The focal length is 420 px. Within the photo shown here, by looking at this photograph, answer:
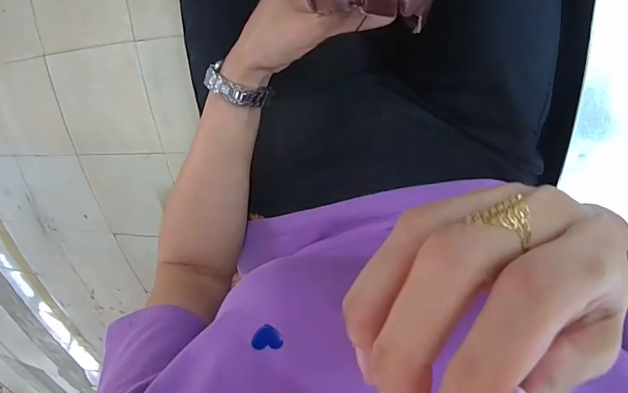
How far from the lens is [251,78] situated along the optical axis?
11.93 inches

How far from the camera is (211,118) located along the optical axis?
0.32 meters

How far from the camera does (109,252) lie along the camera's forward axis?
1735 millimetres

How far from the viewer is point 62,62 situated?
3.770 ft

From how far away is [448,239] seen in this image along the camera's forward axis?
97 mm

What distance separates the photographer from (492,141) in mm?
339

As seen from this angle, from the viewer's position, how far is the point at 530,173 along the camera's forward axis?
1.238 ft
